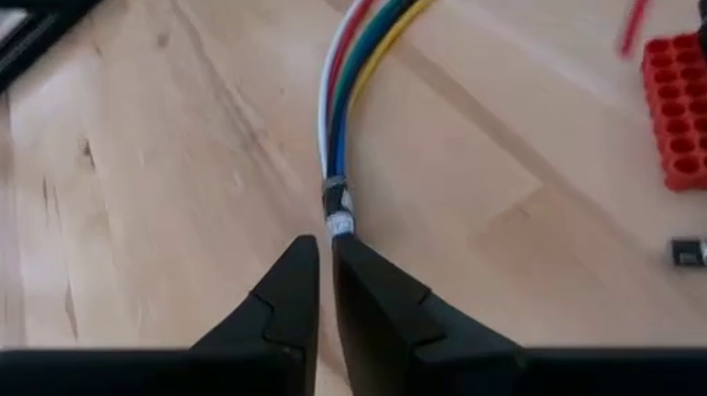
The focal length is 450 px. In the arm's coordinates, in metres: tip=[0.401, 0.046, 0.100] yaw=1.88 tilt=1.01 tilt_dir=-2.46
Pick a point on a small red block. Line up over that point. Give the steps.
Small red block: pixel (681, 93)
Spot straight below the gripper: (440, 333)
Gap right in the picture: about 0.108 m
Gap up in the picture: about 0.075 m
Picture right, in the arm's axes = (cos(yaw), sin(yaw)) = (cos(1.88), sin(1.88)) = (-0.304, 0.953)
Picture up, in the arm's axes = (-sin(yaw), cos(yaw)) = (-0.953, -0.304)
Move = gap right * picture right + gap up * picture up = 0.108 * (-0.304, 0.953) + 0.075 * (-0.953, -0.304) = (-0.104, 0.080) m
New position = tip + move = (0.401, 0.046) + (-0.104, 0.080) = (0.297, 0.126) m
Distance to move = sqrt((-0.104)^2 + 0.080^2) = 0.131 m
Lined up to begin with (within 0.02 m)? 0.131 >= 0.02, so no
